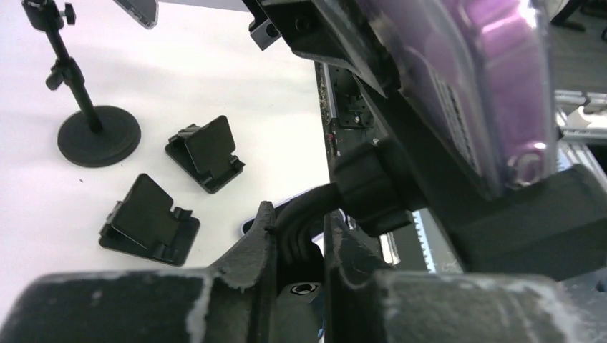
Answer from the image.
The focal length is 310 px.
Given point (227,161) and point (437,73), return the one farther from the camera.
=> My answer is point (227,161).
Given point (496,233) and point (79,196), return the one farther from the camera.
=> My answer is point (79,196).
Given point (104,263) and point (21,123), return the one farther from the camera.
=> My answer is point (21,123).
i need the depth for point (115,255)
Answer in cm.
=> Looks like 40.3 centimeters.
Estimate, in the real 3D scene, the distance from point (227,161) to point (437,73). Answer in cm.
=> ~42.0 centimeters
